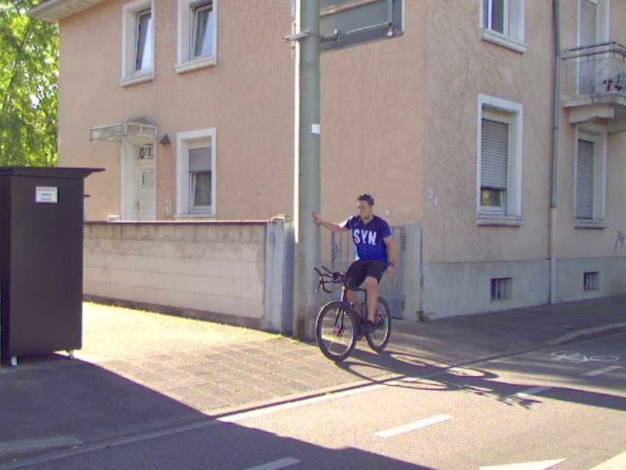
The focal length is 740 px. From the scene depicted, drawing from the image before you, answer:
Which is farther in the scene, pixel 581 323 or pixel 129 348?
pixel 581 323

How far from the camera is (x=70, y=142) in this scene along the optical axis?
1964cm

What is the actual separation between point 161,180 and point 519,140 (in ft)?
25.3

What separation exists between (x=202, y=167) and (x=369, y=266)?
7848mm

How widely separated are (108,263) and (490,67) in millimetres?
7631

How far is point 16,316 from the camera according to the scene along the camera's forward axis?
6974mm

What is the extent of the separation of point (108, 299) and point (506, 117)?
8255mm

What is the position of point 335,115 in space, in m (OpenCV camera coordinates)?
(0.37, -2.11, 13.77)

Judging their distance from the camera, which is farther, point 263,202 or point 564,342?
point 263,202

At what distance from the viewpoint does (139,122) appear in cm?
1682

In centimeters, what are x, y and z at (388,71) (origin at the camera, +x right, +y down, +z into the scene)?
(124, -269, 1309)

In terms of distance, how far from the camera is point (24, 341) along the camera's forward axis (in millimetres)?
7048

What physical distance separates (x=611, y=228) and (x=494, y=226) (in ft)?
17.9

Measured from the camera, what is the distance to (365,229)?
31.3 feet

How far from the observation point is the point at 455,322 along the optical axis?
1227 cm

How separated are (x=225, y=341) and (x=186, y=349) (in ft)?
2.43

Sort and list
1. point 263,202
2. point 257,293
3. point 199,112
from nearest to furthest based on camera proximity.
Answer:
point 257,293, point 263,202, point 199,112

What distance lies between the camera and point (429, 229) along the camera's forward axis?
502 inches

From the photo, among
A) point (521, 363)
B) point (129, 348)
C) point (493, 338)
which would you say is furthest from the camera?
point (493, 338)

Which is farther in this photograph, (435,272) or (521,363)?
(435,272)

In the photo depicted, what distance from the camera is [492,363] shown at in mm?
9284

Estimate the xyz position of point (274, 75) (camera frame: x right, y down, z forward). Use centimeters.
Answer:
(-79, -305, 1475)

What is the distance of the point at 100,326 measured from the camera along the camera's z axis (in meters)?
9.66
